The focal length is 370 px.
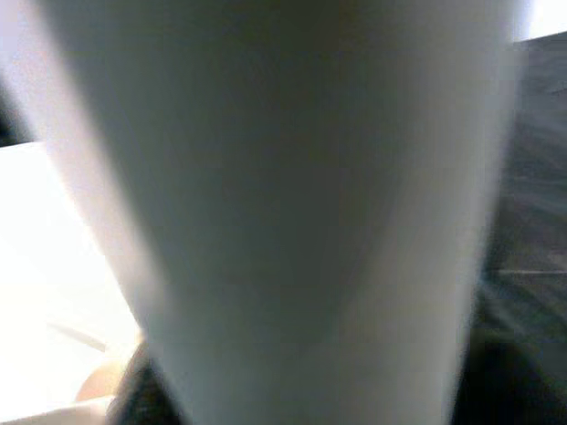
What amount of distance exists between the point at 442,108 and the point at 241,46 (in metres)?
0.024

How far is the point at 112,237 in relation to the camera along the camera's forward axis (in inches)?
2.37

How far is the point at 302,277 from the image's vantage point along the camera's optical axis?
5.1 cm

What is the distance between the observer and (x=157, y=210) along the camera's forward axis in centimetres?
5.0

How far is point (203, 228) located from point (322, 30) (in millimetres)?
27

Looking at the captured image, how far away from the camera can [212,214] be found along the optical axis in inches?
1.83

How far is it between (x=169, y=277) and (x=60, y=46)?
33mm

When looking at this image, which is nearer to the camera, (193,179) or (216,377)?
(193,179)

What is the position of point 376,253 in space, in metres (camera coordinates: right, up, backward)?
(0.012, -0.005, -0.049)

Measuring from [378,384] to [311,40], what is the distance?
55mm

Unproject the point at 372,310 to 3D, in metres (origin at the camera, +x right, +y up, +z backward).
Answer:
(0.013, -0.014, -0.054)

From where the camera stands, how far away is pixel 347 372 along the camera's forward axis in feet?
0.200

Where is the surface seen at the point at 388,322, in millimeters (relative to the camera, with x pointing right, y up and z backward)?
(16, -16, -55)

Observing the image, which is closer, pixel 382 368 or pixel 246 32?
pixel 246 32

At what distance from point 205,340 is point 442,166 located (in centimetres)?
4.5

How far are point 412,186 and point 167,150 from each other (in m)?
0.030

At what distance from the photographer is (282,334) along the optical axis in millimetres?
57

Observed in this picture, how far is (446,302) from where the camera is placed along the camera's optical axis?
56mm

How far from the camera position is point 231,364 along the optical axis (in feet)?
0.210

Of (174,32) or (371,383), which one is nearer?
(174,32)

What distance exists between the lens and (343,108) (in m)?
0.040
